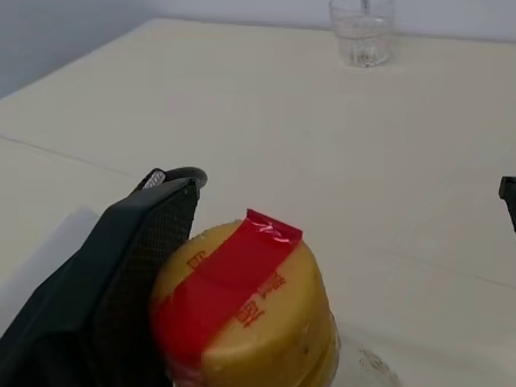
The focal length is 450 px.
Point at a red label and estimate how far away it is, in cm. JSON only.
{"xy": [212, 296], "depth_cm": 7.0}
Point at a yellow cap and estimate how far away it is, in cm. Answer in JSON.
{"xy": [271, 354], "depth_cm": 6.3}
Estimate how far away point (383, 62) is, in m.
0.61
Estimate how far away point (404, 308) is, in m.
0.31
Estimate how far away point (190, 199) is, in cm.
8.6
